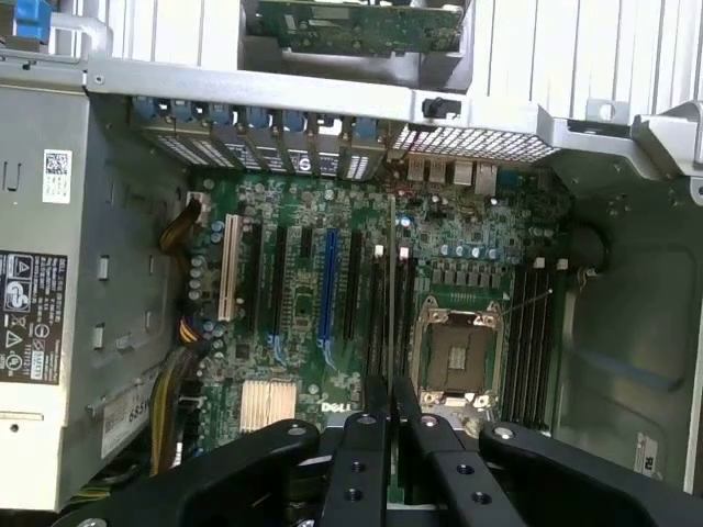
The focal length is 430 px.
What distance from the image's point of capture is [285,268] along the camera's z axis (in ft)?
1.19

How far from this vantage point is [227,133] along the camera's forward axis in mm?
259

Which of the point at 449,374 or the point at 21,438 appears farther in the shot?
the point at 449,374

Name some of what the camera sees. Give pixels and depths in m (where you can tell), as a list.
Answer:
- processor socket [456,356]: 0.376 m
- ram [392,265]

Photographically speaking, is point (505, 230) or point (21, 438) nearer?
point (21, 438)

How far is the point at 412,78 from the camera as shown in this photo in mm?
383

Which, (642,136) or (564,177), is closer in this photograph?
(642,136)

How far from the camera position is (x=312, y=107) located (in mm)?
213

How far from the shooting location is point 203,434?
0.36 metres

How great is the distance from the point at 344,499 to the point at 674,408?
26.7cm

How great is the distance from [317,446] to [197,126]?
0.693 feet

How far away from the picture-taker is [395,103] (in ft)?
0.71

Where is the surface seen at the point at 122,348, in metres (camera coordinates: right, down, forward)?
(-0.145, 0.051, 0.272)

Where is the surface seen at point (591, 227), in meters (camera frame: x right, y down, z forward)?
(0.195, -0.033, 0.347)

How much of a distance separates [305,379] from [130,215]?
0.622 feet

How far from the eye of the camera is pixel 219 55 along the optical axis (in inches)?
14.77

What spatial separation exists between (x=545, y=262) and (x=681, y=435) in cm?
16.1

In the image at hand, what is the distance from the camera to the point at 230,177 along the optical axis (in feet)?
1.19
